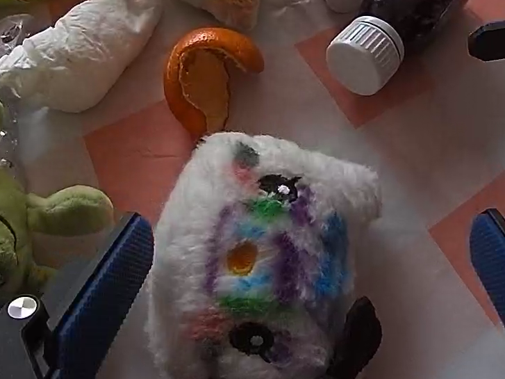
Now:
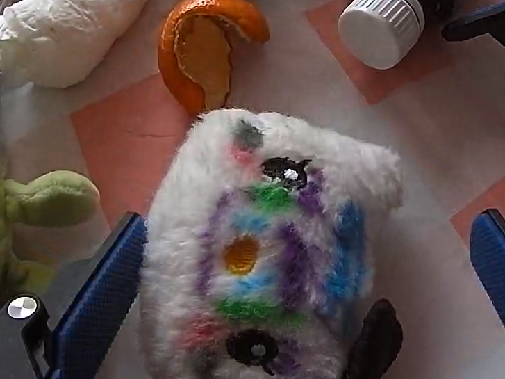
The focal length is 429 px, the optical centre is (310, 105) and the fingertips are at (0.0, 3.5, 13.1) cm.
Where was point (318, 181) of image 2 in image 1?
[306, 195]
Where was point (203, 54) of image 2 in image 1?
[204, 83]
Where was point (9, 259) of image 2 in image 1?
[29, 264]
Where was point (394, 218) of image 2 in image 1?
[373, 228]
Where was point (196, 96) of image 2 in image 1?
[198, 120]
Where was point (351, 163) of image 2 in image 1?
[334, 180]
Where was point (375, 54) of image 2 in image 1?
[359, 82]
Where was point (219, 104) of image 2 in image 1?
[219, 128]
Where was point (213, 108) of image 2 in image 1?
[214, 131]
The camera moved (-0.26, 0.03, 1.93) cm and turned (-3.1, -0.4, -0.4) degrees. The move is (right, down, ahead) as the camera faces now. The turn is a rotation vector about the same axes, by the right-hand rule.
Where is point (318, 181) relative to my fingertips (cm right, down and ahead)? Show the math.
Match in image 1: (306, 195)
Lens distortion: too large to triangulate
Depth by eye ≈ 11.3 cm
Right of the camera = (x - centre x) · depth / focal length = (318 - 310) · 11.3 / 429 = 0.2 cm
Down from the camera = (y - centre y) · depth / focal length = (181 - 105) · 11.3 / 429 = 2.0 cm
Offset = (right, down, depth) - fingertips = (0.2, 2.0, 11.3) - (0.0, 3.5, 13.1) = (0.2, -1.5, -1.8) cm
If I closed now, would that point be between the fingertips? no
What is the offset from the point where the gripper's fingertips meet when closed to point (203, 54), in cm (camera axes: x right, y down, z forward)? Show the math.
Match in image 1: (204, 83)
Lens distortion: small
Corrected for the turn = (204, 83) rotated by (3.1, 0.4, 0.4) degrees = (207, 59)
Parallax in y = 59 - 54 = 5 px, too small to triangulate
Depth by eye ≈ 15.5 cm
Right of the camera = (x - centre x) · depth / focal length = (203 - 310) · 15.5 / 429 = -3.9 cm
Down from the camera = (y - centre y) · depth / focal length = (54 - 105) · 15.5 / 429 = -1.8 cm
Offset = (right, down, depth) - fingertips = (-3.9, -1.8, 15.5) - (0.0, 3.5, 13.1) = (-3.9, -5.3, 2.4) cm
If I closed now, would that point be between the fingertips? no
